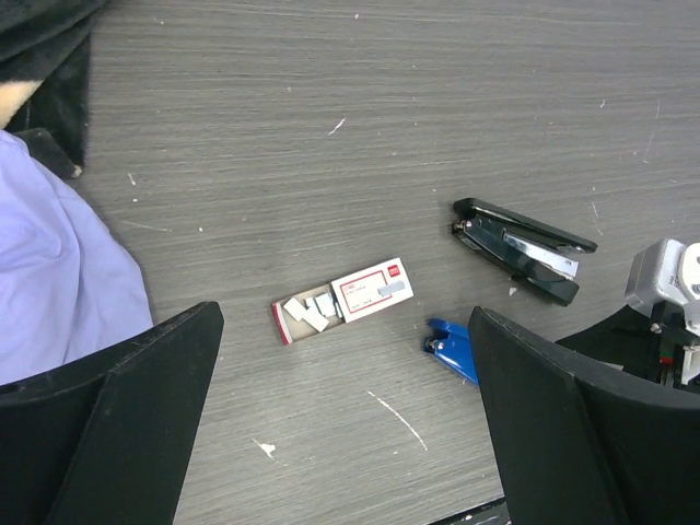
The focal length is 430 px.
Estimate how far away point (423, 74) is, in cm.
44.6
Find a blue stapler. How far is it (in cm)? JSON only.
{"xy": [448, 343], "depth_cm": 38.1}
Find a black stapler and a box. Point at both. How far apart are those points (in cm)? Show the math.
Black stapler: pixel (523, 245), depth ≈ 42.2 cm
Box: pixel (346, 300), depth ≈ 37.4 cm
Offset in the image plane ≈ 18.1 cm
Depth offset = 42.2 - 37.4 = 4.8 cm
Total distance = sqrt(offset in the image plane^2 + depth offset^2) = sqrt(18.1^2 + 4.8^2) = 18.7 cm
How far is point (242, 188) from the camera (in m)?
0.37
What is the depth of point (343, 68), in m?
0.42
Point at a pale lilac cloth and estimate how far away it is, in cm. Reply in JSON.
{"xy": [73, 300], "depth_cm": 30.3}
